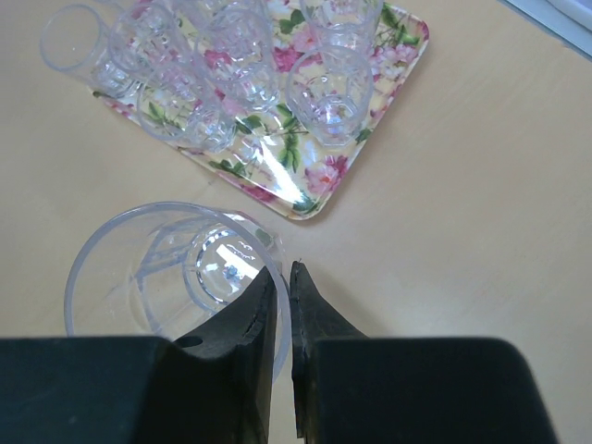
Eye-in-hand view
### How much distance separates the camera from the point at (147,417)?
Approx. 1.2 inches

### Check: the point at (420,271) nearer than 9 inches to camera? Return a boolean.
False

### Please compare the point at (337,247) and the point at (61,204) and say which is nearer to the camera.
The point at (337,247)

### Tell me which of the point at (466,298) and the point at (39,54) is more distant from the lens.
The point at (39,54)

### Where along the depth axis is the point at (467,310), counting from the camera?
Approx. 11.4 inches

